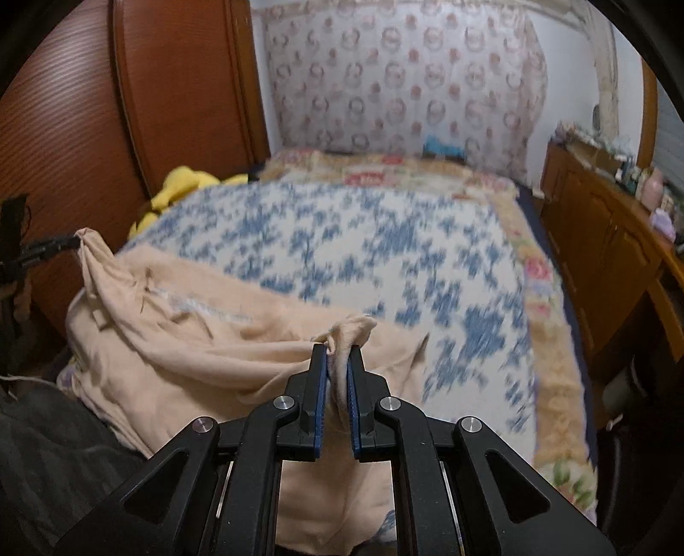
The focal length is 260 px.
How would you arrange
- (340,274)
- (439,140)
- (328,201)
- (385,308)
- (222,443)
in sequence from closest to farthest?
(222,443), (385,308), (340,274), (328,201), (439,140)

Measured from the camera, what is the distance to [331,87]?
1742 millimetres

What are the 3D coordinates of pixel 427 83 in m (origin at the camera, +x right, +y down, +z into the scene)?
(0.704, -1.512, 1.478)

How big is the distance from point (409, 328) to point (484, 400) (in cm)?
9.6

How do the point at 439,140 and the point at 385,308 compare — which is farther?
the point at 439,140

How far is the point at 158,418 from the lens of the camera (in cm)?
16.8

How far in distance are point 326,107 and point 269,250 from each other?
211.0cm

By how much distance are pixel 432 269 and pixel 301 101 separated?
7.509ft

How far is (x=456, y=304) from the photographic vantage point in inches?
9.77

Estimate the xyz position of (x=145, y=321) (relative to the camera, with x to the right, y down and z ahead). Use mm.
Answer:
(-212, 43, 238)

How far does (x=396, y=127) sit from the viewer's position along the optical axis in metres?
1.818

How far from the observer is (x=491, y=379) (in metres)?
0.184

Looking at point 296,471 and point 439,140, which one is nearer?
point 296,471

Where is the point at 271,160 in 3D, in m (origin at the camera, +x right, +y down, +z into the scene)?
(-0.386, -0.751, 1.451)

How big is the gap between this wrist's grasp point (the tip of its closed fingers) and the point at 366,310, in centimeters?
12.9

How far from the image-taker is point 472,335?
219 mm

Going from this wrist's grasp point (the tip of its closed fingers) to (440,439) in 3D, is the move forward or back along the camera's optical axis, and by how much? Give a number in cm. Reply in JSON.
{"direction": "back", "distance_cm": 6.6}

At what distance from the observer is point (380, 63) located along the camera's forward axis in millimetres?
1481

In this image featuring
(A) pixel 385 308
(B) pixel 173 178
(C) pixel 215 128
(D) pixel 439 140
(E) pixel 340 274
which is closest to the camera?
(A) pixel 385 308

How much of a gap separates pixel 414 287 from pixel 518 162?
82.52 inches

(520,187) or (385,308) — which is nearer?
(385,308)

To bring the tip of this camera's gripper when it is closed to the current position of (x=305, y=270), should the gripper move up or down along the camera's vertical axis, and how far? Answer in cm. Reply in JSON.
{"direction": "up", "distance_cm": 5.1}

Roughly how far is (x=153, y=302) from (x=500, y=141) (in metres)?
2.239

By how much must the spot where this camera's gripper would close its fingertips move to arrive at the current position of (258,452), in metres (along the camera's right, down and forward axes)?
(-0.020, 0.006, -0.074)

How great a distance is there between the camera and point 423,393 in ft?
0.611

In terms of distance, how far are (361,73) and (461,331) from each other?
2.180 metres

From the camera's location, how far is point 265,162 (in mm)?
1438
